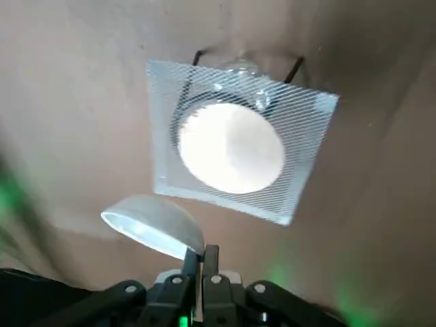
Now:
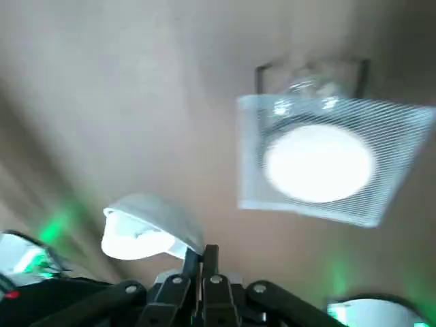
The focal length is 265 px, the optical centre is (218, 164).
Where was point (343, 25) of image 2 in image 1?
[281, 17]
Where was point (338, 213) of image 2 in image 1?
[253, 207]
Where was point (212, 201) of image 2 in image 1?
[151, 193]
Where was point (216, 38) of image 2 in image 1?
[156, 13]
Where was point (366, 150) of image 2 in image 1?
[276, 137]
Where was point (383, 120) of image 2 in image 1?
[292, 104]
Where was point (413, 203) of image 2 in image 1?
[344, 212]
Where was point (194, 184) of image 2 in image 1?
[132, 173]
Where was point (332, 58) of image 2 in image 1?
[270, 50]
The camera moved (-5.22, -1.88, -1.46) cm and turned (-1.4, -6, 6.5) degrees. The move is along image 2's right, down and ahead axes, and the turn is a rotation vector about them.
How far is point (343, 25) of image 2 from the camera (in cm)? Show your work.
In image 1: (281, 17)
Lens distortion: small
With the camera's turn undone = (281, 17) rotated by (1.4, 6, -6.5) degrees = (294, -4)
Disparity in x = 294 − 343 = -49 px
Pixels from centre = 294 − 218 = 76 px
Depth = (focal length × move right − pixels from centre × move ahead) ÷ disparity = (265 × (-5.22) − 76 × (-1.46)) ÷ (-49) = (-1383.3 − (-110.96)) ÷ (-49) = -1272.34 ÷ (-49) = 26.0 cm
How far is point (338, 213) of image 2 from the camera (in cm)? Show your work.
In image 1: (253, 207)
Lens distortion: small
With the camera's turn undone = (253, 207) rotated by (1.4, 6, -6.5) degrees = (286, 195)
Disparity in x = 286 − 338 = -52 px
Pixels from centre = 286 − 218 = 68 px
Depth = (focal length × move right − pixels from centre × move ahead) ÷ disparity = (265 × (-5.22) − 68 × (-1.46)) ÷ (-52) = (-1383.3 − (-99.28)) ÷ (-52) = -1284.02 ÷ (-52) = 24.7 cm
